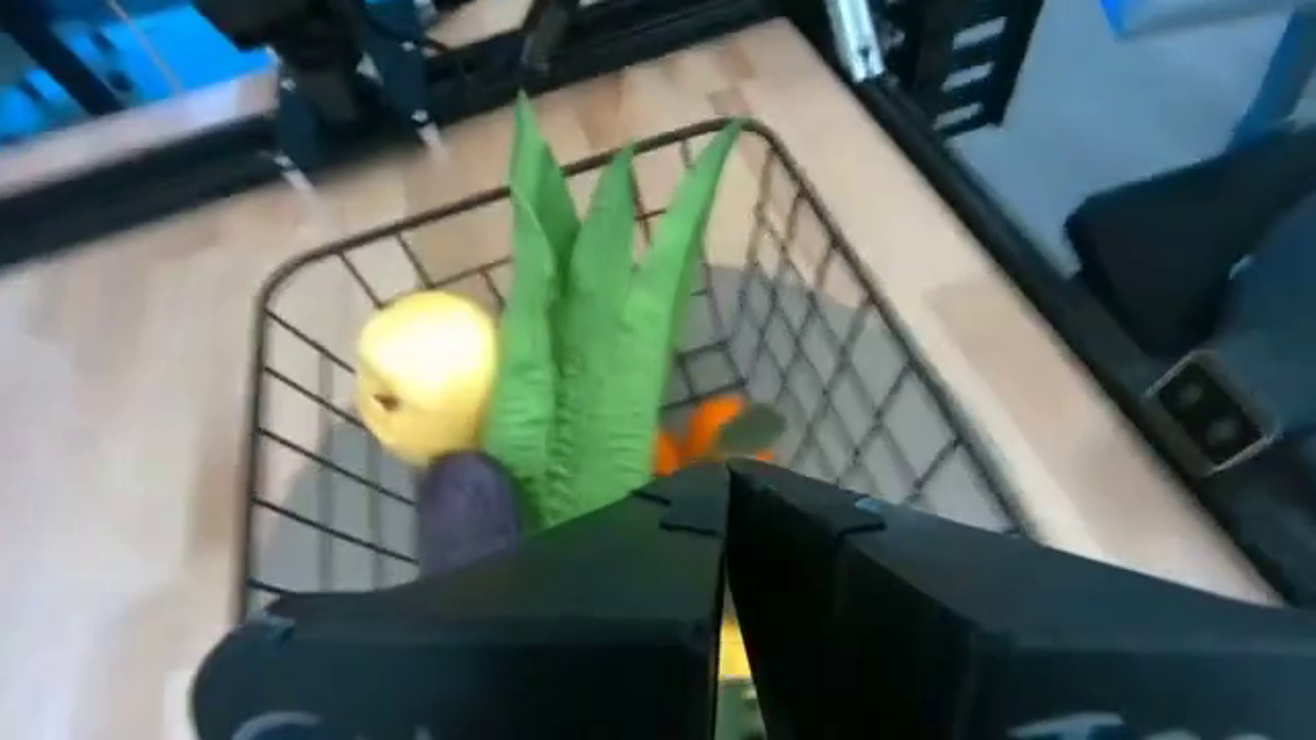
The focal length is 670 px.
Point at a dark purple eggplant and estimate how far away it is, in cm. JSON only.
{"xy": [467, 516], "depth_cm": 22.1}
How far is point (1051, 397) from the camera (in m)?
0.349
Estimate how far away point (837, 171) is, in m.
0.472
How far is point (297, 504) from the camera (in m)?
0.393
